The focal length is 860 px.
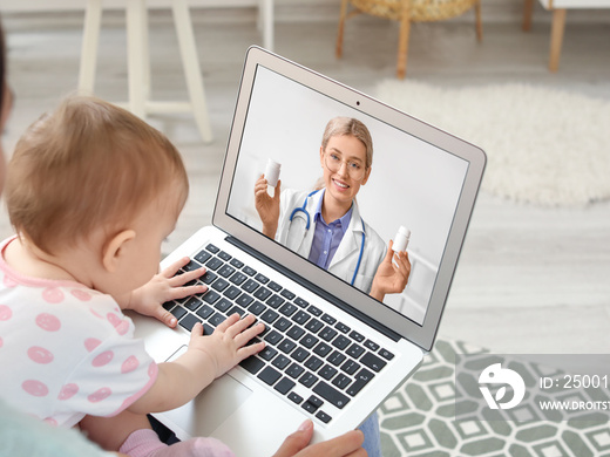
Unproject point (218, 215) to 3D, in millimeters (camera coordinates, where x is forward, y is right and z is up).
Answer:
(1178, -118, 18)

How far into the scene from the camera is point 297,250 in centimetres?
112

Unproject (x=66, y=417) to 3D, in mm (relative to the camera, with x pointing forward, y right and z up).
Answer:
(870, -242, -192)

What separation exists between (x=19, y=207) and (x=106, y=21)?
98.1 inches

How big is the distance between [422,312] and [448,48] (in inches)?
87.8

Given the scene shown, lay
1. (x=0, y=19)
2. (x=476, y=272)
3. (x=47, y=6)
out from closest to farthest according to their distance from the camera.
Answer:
1. (x=0, y=19)
2. (x=476, y=272)
3. (x=47, y=6)

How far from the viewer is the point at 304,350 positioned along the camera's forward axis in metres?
1.03

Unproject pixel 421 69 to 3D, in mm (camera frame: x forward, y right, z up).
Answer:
(2944, 397, 541)

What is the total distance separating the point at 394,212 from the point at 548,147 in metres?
1.61

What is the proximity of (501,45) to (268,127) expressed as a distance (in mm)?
2219

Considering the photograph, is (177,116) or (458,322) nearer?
(458,322)

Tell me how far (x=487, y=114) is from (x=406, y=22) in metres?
0.43

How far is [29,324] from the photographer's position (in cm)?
82

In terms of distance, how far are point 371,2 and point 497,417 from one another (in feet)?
5.44

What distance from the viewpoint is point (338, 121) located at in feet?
3.42

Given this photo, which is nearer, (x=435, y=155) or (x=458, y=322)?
(x=435, y=155)

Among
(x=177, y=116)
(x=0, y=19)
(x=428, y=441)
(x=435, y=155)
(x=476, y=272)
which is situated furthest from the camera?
(x=177, y=116)

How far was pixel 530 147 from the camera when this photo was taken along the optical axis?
8.21ft

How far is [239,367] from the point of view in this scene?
1014mm

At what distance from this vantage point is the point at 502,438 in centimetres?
164

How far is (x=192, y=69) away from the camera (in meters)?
2.40

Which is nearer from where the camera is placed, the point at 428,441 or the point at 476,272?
the point at 428,441

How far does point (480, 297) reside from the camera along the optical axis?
2012 millimetres
